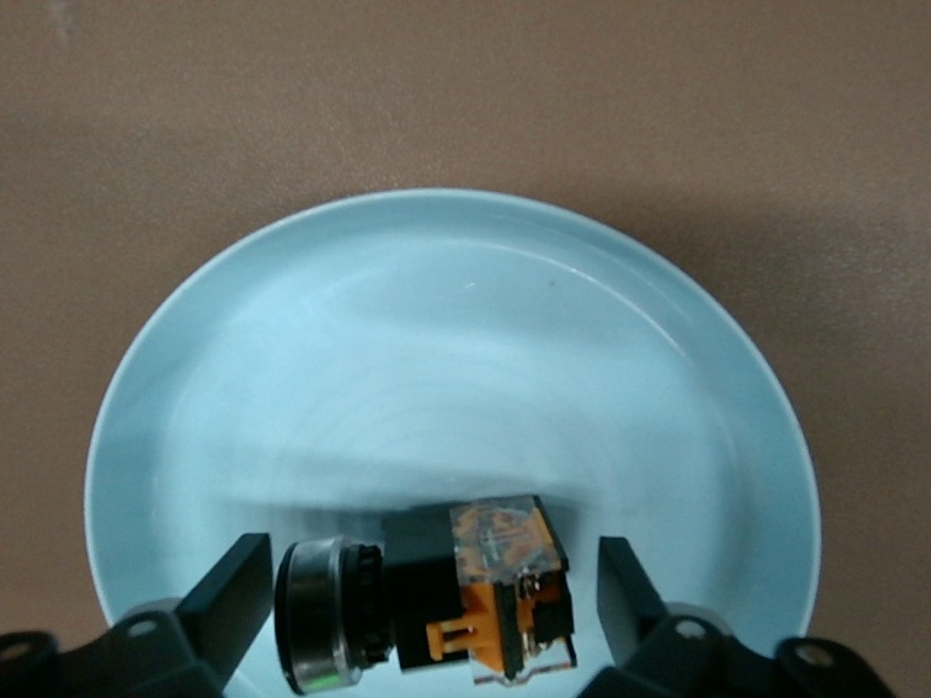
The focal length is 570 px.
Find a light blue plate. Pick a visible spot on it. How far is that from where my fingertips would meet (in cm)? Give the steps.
Where the fingertips would meet: pixel (434, 568), depth ≈ 16.4 cm
Light blue plate: pixel (396, 349), depth ≈ 14.3 cm
Forward = object depth - fingertip depth = 14.3 - 16.4 = -2.1 cm
Right of the fingertips ≈ -0.8 cm
Down from the fingertips ≈ -6.4 cm
Distance = √(forward² + right² + down²) = √((-2.1)² + (-0.8)² + (-6.4)²) = 6.8 cm
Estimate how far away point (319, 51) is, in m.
0.135
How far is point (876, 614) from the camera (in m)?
0.158
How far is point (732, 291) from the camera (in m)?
0.141
